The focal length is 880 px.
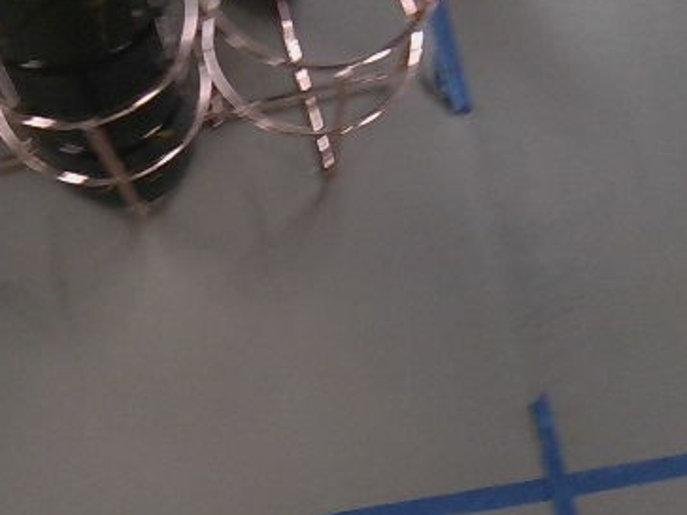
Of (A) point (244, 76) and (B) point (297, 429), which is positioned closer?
(B) point (297, 429)

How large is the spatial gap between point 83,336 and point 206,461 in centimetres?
7.8

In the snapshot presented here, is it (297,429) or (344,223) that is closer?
(297,429)

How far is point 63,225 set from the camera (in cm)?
39.1

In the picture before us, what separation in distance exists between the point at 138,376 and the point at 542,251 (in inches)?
7.49

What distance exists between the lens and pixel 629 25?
0.442 metres

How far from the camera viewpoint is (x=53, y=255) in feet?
1.271

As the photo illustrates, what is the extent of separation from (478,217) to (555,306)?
0.173ft

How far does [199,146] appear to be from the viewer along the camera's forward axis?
0.407 meters

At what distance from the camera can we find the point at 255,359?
1.264 feet

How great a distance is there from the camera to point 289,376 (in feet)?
1.262

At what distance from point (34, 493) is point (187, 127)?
0.169 metres

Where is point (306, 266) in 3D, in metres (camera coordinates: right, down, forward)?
(-0.017, 0.004, 0.398)

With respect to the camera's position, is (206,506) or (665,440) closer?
(206,506)

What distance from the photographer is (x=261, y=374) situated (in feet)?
1.259

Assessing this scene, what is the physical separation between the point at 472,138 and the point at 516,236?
1.98 inches

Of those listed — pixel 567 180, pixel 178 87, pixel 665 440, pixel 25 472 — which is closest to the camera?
pixel 178 87

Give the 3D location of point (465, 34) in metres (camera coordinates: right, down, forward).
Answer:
(0.057, -0.106, 0.433)

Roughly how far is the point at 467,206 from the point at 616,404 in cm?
10.9

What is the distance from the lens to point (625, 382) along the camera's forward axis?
0.399 m

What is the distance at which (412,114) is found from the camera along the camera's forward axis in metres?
0.421

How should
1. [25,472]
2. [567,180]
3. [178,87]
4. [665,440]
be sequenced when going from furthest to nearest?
1. [567,180]
2. [665,440]
3. [25,472]
4. [178,87]

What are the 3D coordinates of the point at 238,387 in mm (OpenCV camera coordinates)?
(-46, 57, 381)
